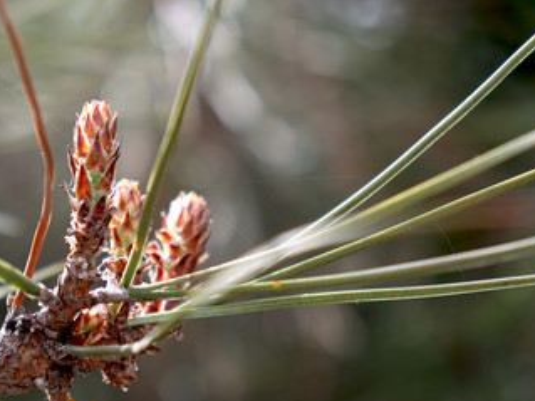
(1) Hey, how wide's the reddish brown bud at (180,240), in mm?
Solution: approximately 8 millimetres
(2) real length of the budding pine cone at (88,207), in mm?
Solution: approximately 29 millimetres
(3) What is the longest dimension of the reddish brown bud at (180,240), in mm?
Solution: approximately 18 millimetres
